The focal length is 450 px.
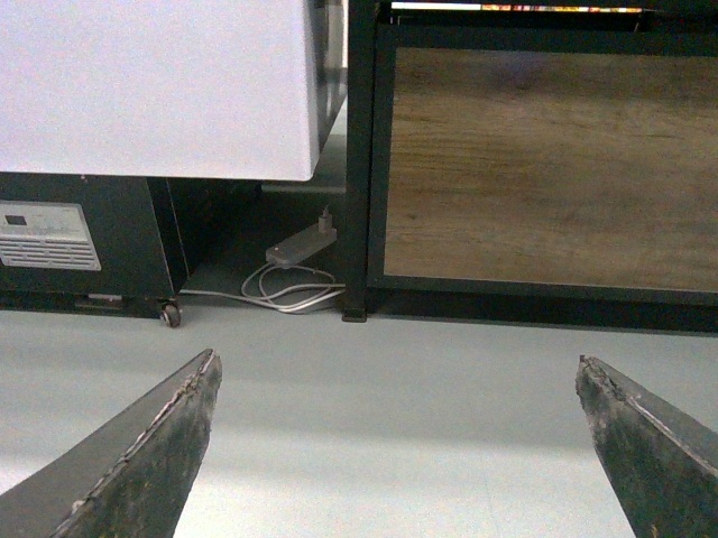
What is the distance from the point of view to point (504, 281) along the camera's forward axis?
89.3cm

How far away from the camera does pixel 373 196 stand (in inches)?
31.75

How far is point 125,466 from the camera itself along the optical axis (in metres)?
0.066

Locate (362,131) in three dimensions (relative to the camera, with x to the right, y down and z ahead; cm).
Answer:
(0.8, -23.2, 73.2)

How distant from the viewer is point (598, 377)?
0.092m

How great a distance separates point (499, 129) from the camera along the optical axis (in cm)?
73.6

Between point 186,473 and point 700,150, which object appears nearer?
point 186,473

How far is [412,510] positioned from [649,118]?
0.709 meters

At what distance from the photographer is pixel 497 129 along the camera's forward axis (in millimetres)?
736

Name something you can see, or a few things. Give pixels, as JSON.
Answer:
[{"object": "floor", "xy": [370, 393]}]

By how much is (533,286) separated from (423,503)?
1.548ft

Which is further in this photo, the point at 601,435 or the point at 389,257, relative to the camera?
the point at 389,257

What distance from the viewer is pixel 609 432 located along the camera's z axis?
8.8 cm

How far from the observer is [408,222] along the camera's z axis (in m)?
0.840

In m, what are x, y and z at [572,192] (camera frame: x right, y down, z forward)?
(0.378, -0.143, 0.783)

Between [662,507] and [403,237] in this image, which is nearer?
[662,507]

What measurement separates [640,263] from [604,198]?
0.167m

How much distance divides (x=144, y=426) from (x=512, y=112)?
2.504 feet
